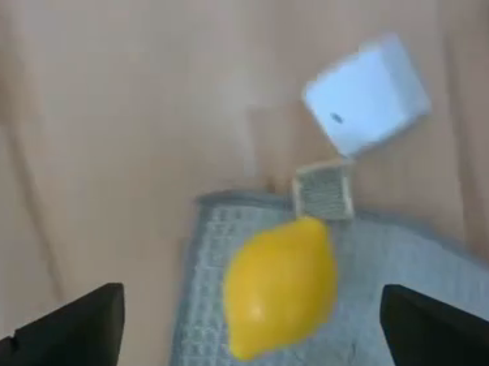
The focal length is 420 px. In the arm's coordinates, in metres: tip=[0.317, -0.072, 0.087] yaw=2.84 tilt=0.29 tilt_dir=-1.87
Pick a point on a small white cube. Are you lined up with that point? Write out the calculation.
Small white cube: at (367, 97)
Spot straight below the gripper: (239, 259)
Gap right in the image ~ 0.067 m
Gap up in the image ~ 0.080 m
Image right, in the arm's axes = (cos(yaw), sin(yaw)) = (cos(2.84), sin(2.84)) = (-0.955, 0.297)
Image up, in the arm's axes = (-sin(yaw), cos(yaw)) = (-0.297, -0.955)
Move = gap right * image right + gap up * image up = 0.067 * (-0.955, 0.297) + 0.080 * (-0.297, -0.955) = (-0.088, -0.057) m
New position = tip + move = (0.317, -0.072) + (-0.088, -0.057) = (0.229, -0.129) m
Length of the move = sqrt((-0.088)**2 + (-0.057)**2) = 0.105 m
Lined up (within 0.02 m)? 0.105 >= 0.02, so no
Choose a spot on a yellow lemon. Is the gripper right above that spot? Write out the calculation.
Yellow lemon: at (281, 288)
Spot straight below the gripper: (239, 259)
Gap right in the image ~ 0.017 m
Gap up in the image ~ -0.011 m
Image right, in the arm's axes = (cos(yaw), sin(yaw)) = (cos(2.84), sin(2.84)) = (-0.955, 0.297)
Image up, in the arm's axes = (-sin(yaw), cos(yaw)) = (-0.297, -0.955)
Move = gap right * image right + gap up * image up = 0.017 * (-0.955, 0.297) + (-0.011) * (-0.297, -0.955) = (-0.013, 0.016) m
New position = tip + move = (0.317, -0.072) + (-0.013, 0.016) = (0.304, -0.056) m
Length of the move = sqrt((-0.013)**2 + 0.016**2) = 0.021 m
Lined up (within 0.02 m)? 0.021 >= 0.02, so no
